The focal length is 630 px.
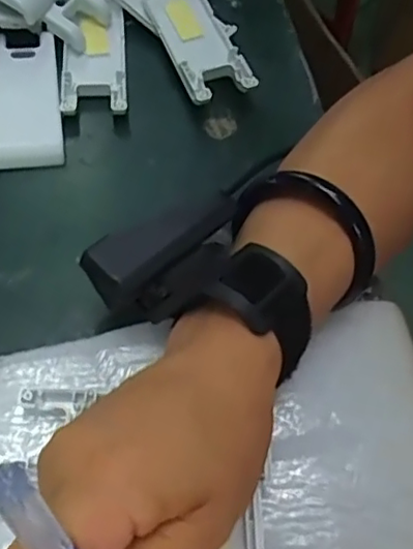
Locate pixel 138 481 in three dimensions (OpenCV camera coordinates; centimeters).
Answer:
(-2.0, 6.1, 19.0)

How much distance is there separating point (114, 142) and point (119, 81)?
0.041 m

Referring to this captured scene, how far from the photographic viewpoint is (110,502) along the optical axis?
0.185 m

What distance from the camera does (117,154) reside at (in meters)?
0.362

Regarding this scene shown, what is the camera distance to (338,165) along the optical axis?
33.2cm

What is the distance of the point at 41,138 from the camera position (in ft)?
1.155

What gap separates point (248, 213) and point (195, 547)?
14.8cm

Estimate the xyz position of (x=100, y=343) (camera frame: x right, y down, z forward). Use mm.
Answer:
(-49, 32, 293)

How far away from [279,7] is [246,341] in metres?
0.278

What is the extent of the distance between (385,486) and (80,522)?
0.489ft

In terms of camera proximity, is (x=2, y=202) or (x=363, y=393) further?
(x=2, y=202)

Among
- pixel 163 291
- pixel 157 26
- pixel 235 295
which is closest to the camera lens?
pixel 235 295

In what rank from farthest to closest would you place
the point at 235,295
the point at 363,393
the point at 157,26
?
the point at 157,26
the point at 363,393
the point at 235,295

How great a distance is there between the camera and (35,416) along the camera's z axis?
269mm

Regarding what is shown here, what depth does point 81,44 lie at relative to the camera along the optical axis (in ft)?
1.276

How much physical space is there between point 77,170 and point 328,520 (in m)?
0.221

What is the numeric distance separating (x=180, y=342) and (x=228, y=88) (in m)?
0.189

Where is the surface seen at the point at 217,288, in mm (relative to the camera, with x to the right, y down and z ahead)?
(4, 5, 247)

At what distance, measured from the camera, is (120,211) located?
1.123 ft

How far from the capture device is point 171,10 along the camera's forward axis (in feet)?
1.278

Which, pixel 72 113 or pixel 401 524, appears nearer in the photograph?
pixel 401 524

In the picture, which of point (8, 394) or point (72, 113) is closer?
point (8, 394)

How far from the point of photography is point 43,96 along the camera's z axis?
0.366 meters
